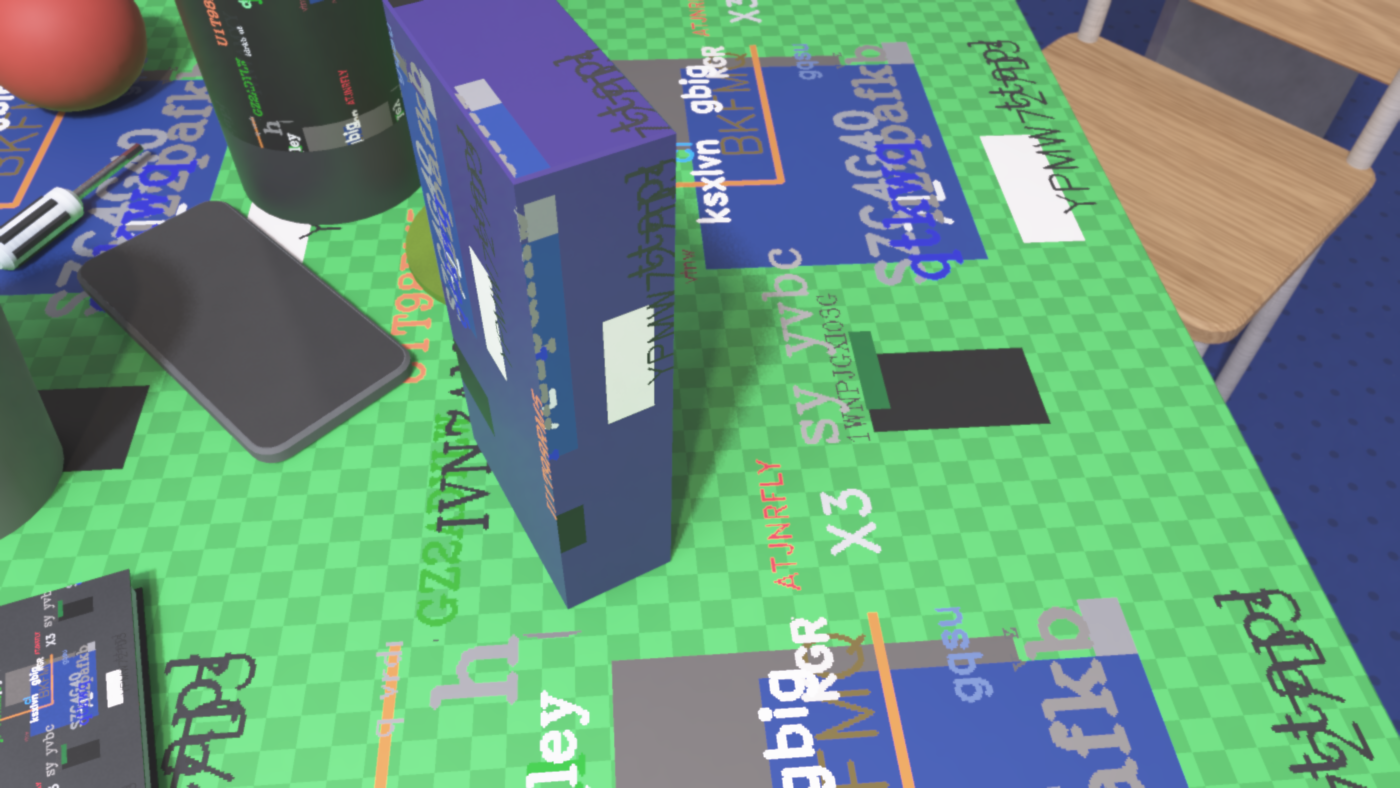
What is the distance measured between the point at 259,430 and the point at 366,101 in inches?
5.76

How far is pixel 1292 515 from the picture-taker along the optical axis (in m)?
1.54

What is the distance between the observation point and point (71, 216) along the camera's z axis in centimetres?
47.2

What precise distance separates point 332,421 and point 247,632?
3.36 inches

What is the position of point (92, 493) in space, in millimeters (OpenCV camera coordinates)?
(-217, 36, 387)

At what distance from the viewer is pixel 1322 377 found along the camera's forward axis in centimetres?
171.6

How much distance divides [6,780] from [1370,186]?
1.45 metres

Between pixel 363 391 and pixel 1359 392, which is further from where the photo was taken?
pixel 1359 392

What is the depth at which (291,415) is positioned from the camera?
40.3 centimetres

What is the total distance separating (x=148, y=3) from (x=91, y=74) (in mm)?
121

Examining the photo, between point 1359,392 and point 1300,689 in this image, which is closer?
point 1300,689

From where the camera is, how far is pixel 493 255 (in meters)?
0.27

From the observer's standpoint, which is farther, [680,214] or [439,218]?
[680,214]

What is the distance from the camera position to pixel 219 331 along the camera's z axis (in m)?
0.43

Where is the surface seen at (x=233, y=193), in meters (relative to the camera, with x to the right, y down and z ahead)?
(-0.214, -0.092, 0.497)

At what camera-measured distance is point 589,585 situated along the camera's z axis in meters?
0.36

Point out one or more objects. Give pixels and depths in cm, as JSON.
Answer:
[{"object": "screwdriver", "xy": [51, 216], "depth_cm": 46.4}]

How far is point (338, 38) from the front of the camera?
0.42 meters
